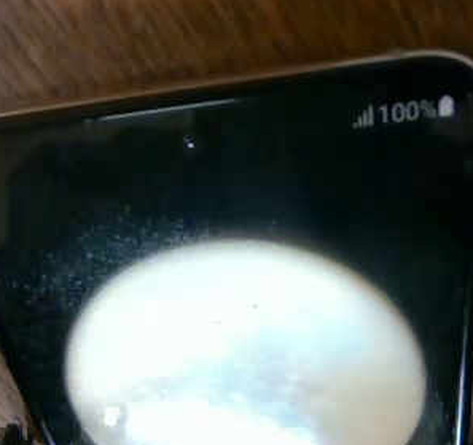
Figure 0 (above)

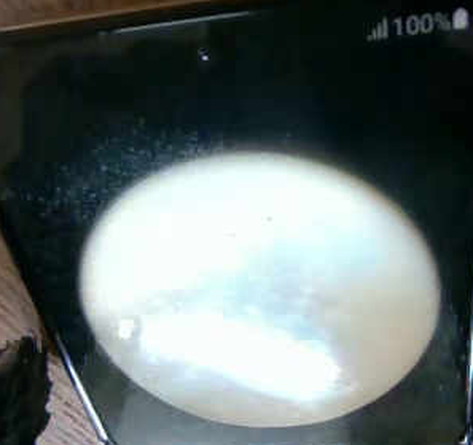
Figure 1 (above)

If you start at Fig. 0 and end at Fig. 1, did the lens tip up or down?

down

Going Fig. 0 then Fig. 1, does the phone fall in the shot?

no

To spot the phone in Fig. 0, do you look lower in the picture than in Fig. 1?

yes

